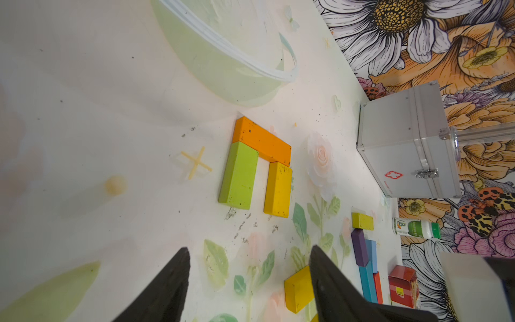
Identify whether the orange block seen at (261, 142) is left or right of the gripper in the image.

Right, as far as I can tell.

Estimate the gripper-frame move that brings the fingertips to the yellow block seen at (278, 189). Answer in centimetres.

Measured from the fingertips in the gripper's frame, the yellow block seen at (278, 189) lies 3.2 centimetres right, 4.4 centimetres down and 11.5 centimetres forward.

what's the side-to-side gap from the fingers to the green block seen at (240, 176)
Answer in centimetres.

1.2 centimetres left to line up with the green block seen at (240, 176).

